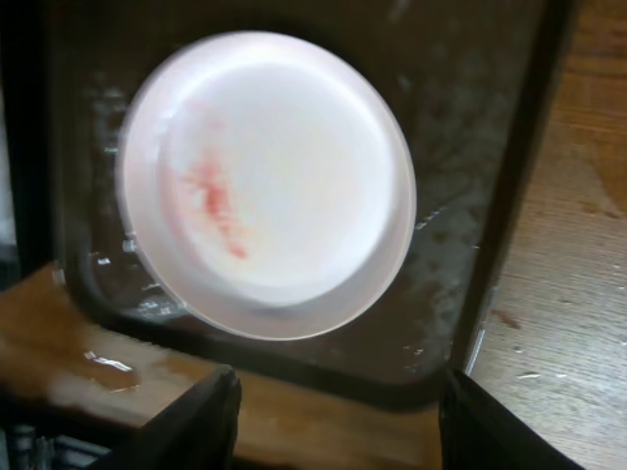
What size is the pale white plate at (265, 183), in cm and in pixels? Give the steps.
Physical size ~ 20.0 cm
Edges: (265, 33), (265, 338)
Size in the image = 338 - 33 = 305 px
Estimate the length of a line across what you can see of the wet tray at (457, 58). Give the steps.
Physical size ~ 32.1 cm
Edges: (56, 204), (515, 204)
Size in the image = 515 - 56 = 459 px
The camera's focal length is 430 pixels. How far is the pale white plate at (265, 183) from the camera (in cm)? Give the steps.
Distance = focal length * physical size / size in the image = 430 * 20.0 / 305 = 28.2 cm
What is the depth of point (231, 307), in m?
0.30
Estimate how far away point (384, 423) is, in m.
0.30
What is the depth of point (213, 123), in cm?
27.5
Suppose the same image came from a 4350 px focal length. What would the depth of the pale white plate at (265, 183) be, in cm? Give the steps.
Distance = focal length * physical size / size in the image = 4350 * 20.0 / 305 = 285.2 cm
